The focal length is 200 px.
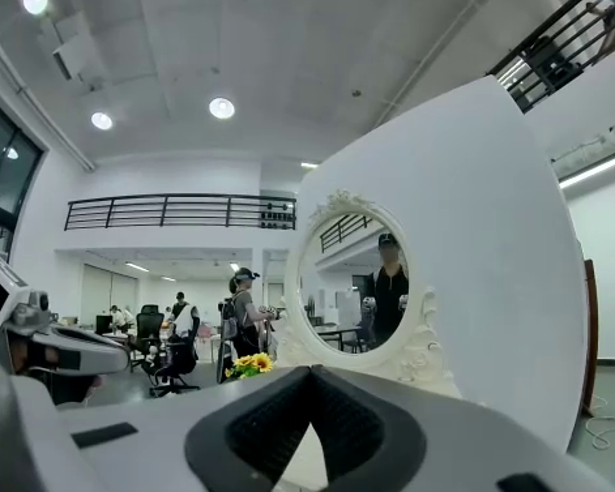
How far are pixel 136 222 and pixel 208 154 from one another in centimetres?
235.6

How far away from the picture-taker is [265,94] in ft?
12.73

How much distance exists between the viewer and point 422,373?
20.13 inches

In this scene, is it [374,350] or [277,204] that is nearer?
[374,350]

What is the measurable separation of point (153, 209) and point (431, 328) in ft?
16.71

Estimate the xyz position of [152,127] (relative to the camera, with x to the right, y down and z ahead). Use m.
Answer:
(-3.791, -3.052, 3.853)

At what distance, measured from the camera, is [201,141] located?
4.35 m

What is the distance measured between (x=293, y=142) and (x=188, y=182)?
2.75 m

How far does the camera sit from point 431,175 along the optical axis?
90.2cm

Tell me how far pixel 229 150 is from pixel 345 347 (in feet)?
17.42

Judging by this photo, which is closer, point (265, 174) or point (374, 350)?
point (374, 350)

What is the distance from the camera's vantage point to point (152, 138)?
157.35 inches

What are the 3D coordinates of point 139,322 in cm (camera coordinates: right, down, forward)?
(-276.9, 117.4, 248.8)

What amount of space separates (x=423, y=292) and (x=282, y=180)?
5180 millimetres

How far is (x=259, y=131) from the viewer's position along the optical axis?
4555mm

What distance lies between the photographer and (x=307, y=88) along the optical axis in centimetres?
386.6

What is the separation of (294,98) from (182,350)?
521.4 cm

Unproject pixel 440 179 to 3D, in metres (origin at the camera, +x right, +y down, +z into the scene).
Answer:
(0.640, -0.339, 0.844)

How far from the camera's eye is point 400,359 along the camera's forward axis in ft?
1.85

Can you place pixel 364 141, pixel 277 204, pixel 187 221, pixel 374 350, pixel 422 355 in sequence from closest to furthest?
pixel 422 355
pixel 374 350
pixel 364 141
pixel 187 221
pixel 277 204

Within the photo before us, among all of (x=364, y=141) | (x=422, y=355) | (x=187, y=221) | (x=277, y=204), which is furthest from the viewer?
(x=277, y=204)

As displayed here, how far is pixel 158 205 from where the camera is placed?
378.8 centimetres

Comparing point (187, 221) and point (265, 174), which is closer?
point (187, 221)
